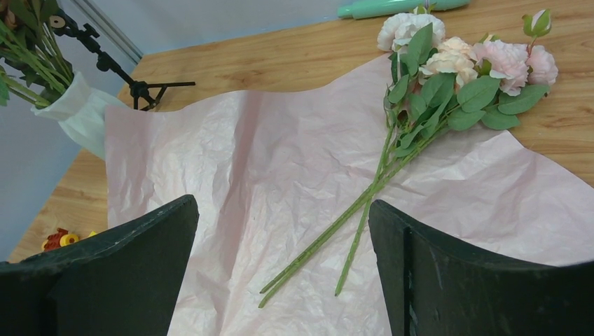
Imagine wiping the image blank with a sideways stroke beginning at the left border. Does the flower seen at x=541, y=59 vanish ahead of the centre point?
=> no
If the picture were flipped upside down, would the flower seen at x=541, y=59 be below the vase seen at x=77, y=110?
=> yes
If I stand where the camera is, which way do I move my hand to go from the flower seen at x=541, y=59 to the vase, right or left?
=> left
